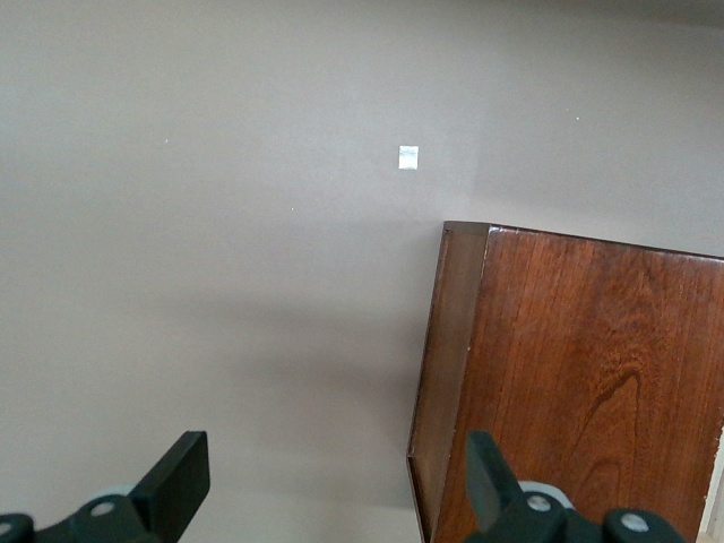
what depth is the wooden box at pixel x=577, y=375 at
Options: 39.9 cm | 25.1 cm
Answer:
39.9 cm
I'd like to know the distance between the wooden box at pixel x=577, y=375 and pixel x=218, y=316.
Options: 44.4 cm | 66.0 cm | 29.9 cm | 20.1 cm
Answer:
44.4 cm
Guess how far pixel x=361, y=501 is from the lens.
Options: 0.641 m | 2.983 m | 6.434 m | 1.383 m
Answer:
0.641 m
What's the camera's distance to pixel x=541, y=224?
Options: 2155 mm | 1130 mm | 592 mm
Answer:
592 mm
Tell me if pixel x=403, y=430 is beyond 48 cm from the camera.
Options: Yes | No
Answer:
Yes
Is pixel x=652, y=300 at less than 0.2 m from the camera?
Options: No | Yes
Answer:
No
